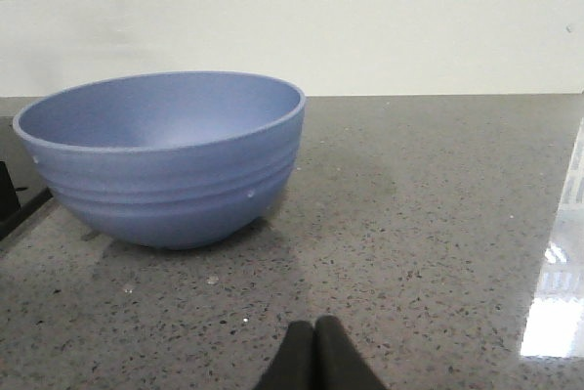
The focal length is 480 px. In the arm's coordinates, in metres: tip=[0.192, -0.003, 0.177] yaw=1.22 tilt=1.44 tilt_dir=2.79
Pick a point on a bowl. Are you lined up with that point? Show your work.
Bowl: pixel (161, 157)
Going straight down, the gripper lands: below the picture
Offset right in the picture ≈ -0.063 m
Offset up in the picture ≈ 0.102 m
Picture right, in the arm's axes = (cos(yaw), sin(yaw)) = (cos(1.22), sin(1.22)) = (0.344, 0.939)
Picture up, in the arm's axes = (-sin(yaw), cos(yaw)) = (-0.939, 0.344)
Move = offset right × picture right + offset up × picture up = -0.063 × (0.344, 0.939) + 0.102 × (-0.939, 0.344) = (-0.117, -0.024) m
Target = tip + move = (0.192, -0.003) + (-0.117, -0.024) = (0.075, -0.027) m
Distance to move = √((-0.117)² + (-0.024)²) = 0.119 m
Lined up (within 0.02 m)? 0.119 ≥ 0.02, so no
